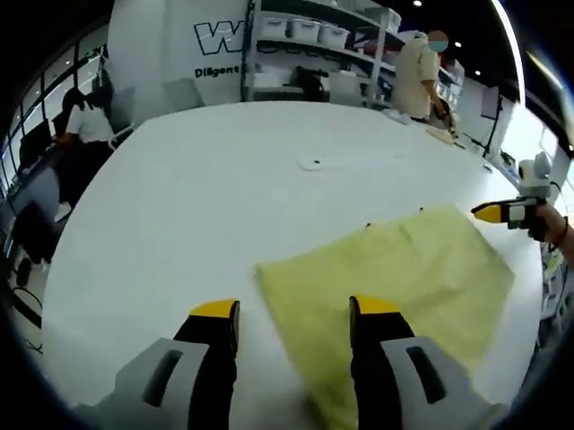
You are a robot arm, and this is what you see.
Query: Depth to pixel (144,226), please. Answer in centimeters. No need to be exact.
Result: 18 cm.
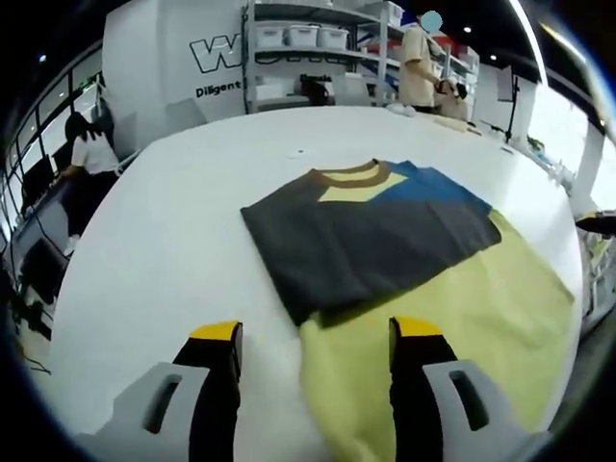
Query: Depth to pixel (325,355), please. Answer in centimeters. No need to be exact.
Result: 11 cm.
